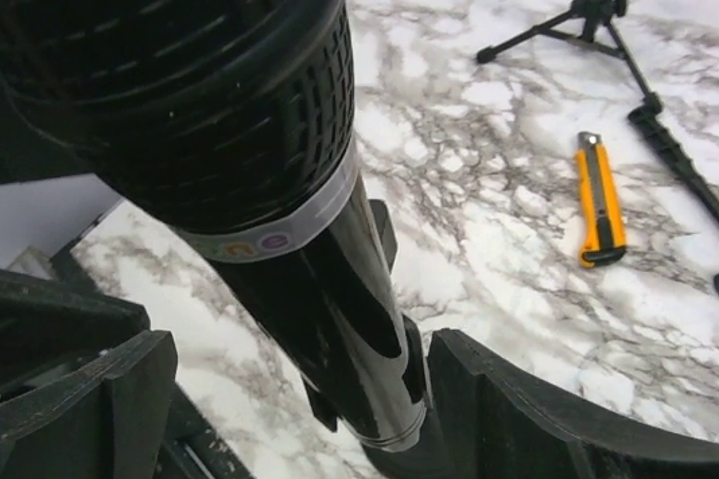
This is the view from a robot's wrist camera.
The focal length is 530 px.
<question>After the wrist spins the camera 360 degrees about its viewing axis, where does the microphone appear, left or right?
Options: left | right</question>
<answer>left</answer>
<question>With the gripper at the image centre, which of its sides is less likely to bump the microphone, right or left?
Options: left | right</question>
<answer>right</answer>
